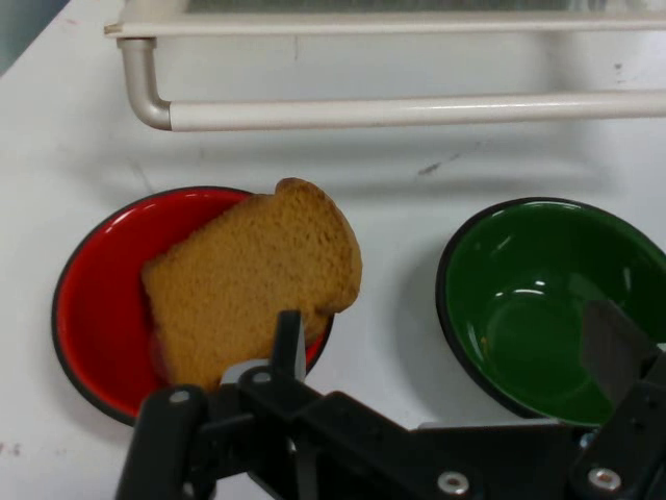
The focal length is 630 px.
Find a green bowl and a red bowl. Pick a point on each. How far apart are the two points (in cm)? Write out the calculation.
Green bowl: pixel (541, 301), depth ≈ 43.9 cm
Red bowl: pixel (98, 301), depth ≈ 37.4 cm
Offset in the image plane ≈ 28.3 cm
Depth offset = 43.9 - 37.4 = 6.5 cm
Straight-line distance = √(offset in the image plane² + depth offset²) = √(28.3² + 6.5²) = 29.0 cm
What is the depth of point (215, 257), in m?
0.385
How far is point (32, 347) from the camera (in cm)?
40.7
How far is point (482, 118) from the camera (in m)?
0.375
